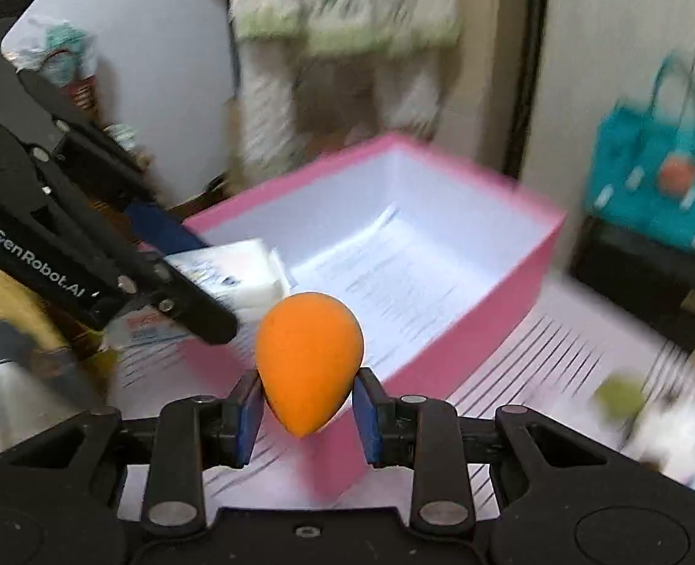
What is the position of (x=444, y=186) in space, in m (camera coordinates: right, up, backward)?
(0.094, 0.091, -0.429)

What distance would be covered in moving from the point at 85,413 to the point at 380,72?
119.9 cm

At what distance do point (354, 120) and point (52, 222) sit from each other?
1353 mm

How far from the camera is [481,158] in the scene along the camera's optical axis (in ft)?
4.108

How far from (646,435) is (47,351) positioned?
958mm

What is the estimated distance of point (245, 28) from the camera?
0.745 m

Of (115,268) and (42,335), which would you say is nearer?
(115,268)

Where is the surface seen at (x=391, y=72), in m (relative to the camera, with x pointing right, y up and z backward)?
(0.124, 0.547, -1.112)

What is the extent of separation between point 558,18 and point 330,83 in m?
0.763

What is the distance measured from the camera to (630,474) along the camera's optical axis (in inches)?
2.57

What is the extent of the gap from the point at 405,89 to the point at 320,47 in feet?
1.209

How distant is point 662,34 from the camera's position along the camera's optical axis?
0.666 metres

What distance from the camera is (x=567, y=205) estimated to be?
101.5cm

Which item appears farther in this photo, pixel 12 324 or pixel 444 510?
pixel 12 324

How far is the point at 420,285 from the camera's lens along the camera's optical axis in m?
0.440

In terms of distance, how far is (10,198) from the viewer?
0.102 metres

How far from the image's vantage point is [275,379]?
0.139 m

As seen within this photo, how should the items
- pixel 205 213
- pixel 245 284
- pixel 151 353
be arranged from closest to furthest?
1. pixel 245 284
2. pixel 205 213
3. pixel 151 353

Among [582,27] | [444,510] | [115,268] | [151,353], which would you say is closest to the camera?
[444,510]

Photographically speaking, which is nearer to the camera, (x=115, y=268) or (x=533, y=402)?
(x=115, y=268)

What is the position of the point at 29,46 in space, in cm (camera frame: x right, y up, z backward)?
(-76.7, 58.6, -81.7)

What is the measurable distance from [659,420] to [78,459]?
0.334 metres

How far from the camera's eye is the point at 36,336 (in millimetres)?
766
